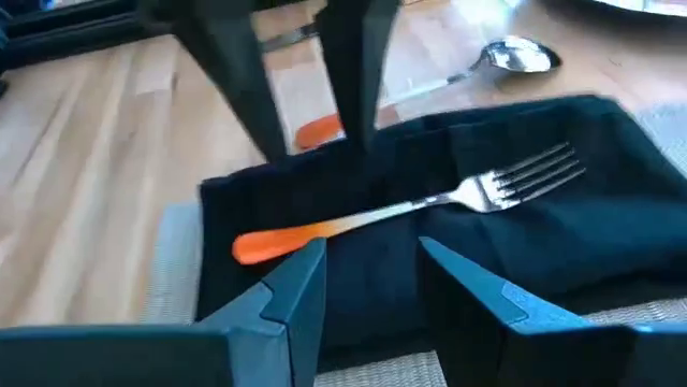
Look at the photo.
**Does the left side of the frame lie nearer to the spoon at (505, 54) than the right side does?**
no

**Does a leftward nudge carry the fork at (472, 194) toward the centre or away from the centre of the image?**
toward the centre

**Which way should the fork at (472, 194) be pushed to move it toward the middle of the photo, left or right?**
left

